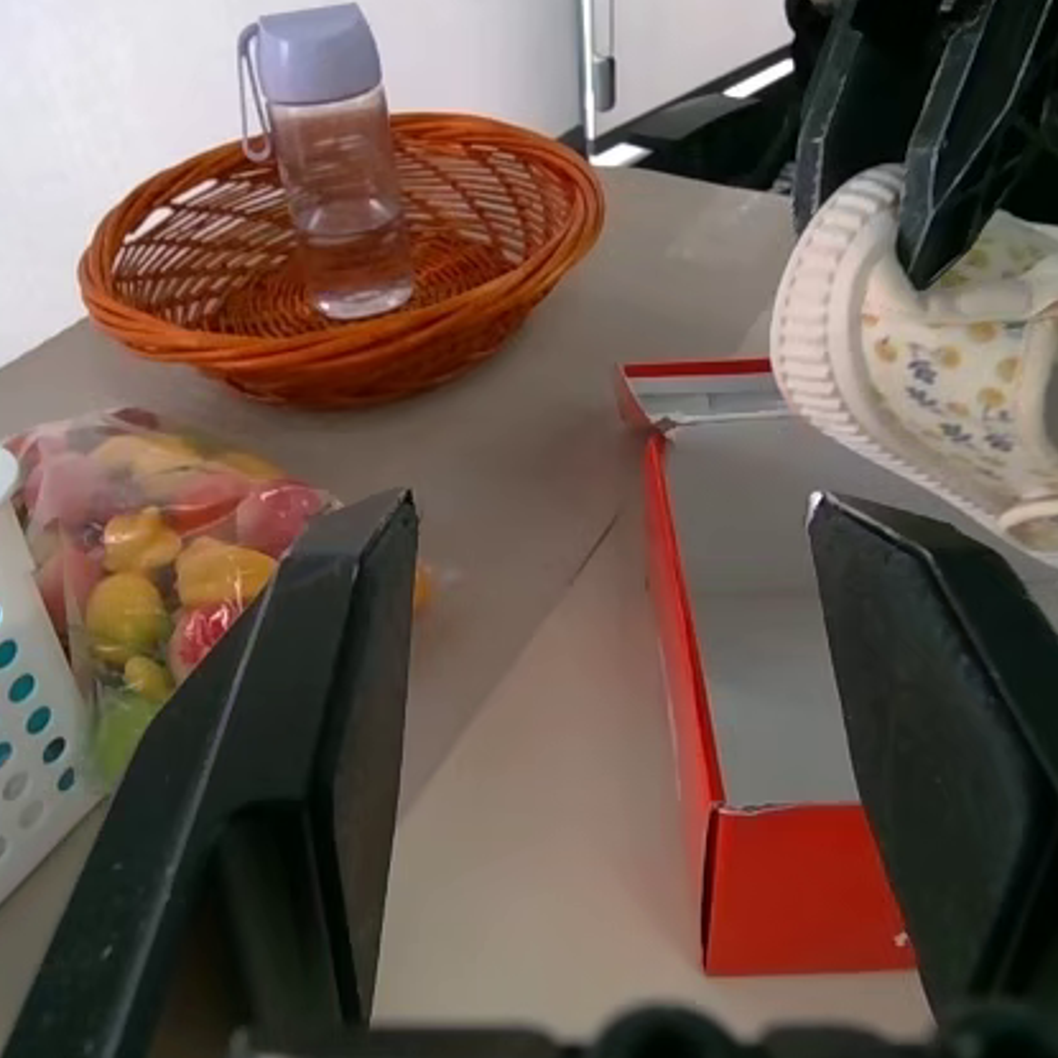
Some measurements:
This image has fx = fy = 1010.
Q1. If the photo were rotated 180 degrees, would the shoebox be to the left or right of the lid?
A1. left

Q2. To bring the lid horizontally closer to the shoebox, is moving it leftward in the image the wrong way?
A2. yes

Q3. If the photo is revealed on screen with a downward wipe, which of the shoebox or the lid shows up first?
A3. the lid

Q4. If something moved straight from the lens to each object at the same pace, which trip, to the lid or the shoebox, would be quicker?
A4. the shoebox

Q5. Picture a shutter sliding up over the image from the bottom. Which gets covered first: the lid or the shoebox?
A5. the shoebox

